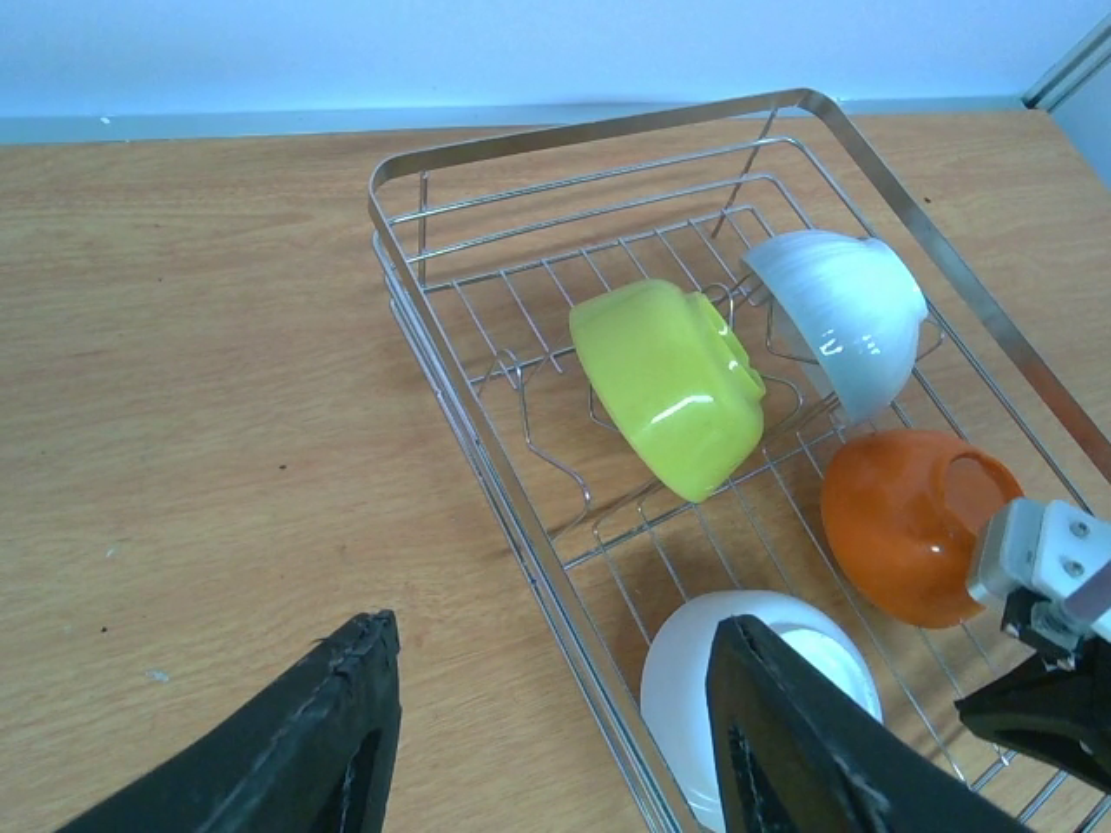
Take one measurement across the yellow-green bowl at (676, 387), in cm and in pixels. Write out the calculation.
Physical size ≈ 9.8 cm
Edges: (615, 290), (734, 469)
Size in the image = sqrt((734 - 615)^2 + (469 - 290)^2) = 215 px
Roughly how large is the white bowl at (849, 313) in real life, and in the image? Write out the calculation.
Physical size ≈ 9.7 cm
Edges: (805, 232), (904, 384)
Size in the image = sqrt((904 - 805)^2 + (384 - 232)^2) = 181 px
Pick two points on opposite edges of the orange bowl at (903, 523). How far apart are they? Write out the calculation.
Physical size ≈ 10.3 cm
Edges: (878, 607), (942, 431)
Size in the image = sqrt((942 - 878)^2 + (607 - 431)^2) = 187 px
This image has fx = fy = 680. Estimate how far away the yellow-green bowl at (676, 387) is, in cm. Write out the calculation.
Depth = focal length * physical size / size in the image = 680 * 9.8 / 215 = 31.0 cm
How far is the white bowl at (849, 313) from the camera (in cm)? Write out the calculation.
Depth = focal length * physical size / size in the image = 680 * 9.7 / 181 = 36.4 cm
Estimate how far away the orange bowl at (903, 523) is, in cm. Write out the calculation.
Depth = focal length * physical size / size in the image = 680 * 10.3 / 187 = 37.5 cm
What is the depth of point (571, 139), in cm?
35.3
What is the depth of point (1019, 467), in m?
0.485
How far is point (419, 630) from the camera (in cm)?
32.7
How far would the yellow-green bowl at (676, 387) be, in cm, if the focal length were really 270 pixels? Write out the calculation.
Depth = focal length * physical size / size in the image = 270 * 9.8 / 215 = 12.3 cm
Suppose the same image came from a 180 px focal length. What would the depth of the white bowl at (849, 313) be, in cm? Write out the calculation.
Depth = focal length * physical size / size in the image = 180 * 9.7 / 181 = 9.6 cm
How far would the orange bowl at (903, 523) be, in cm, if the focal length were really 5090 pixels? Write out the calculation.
Depth = focal length * physical size / size in the image = 5090 * 10.3 / 187 = 280.4 cm
